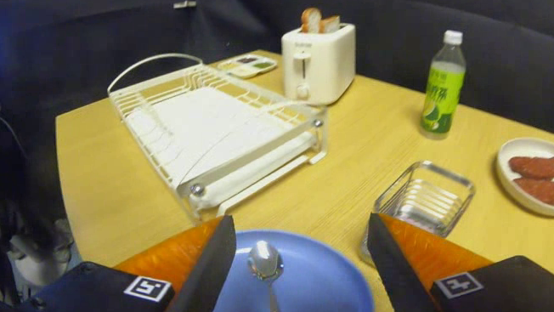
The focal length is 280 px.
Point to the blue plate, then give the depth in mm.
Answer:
(323, 310), 226 mm

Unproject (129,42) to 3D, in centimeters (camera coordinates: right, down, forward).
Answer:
(-61.8, -49.2, 92.6)

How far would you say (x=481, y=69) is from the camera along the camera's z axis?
0.52 metres

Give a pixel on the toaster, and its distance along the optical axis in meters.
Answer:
[319, 62], 0.498 meters

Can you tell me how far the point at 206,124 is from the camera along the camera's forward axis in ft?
1.75

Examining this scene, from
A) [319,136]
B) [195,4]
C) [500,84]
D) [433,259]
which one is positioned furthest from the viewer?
[195,4]

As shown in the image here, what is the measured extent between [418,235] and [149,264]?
0.387 ft

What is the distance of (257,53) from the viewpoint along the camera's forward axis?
37.93 inches

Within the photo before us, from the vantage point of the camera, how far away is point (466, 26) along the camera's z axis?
0.48 m

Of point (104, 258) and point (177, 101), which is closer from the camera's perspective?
point (104, 258)

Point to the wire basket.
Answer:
(425, 198)

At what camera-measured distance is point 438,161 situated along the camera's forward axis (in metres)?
0.39

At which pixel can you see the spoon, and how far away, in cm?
[272,302], 24.1 cm

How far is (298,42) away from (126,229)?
476 mm

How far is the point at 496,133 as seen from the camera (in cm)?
42.1

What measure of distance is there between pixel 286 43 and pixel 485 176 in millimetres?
461

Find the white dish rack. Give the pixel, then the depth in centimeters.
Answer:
(217, 132), 51.0 centimeters

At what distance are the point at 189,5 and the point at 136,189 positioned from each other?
0.99 m

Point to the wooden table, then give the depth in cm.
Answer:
(365, 149), 44.5 cm

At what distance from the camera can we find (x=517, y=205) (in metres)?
0.28

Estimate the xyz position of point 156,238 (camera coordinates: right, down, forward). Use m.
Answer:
(-0.154, 0.126, 0.320)

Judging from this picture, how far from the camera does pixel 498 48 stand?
45.7 cm

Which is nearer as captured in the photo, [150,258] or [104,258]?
[150,258]
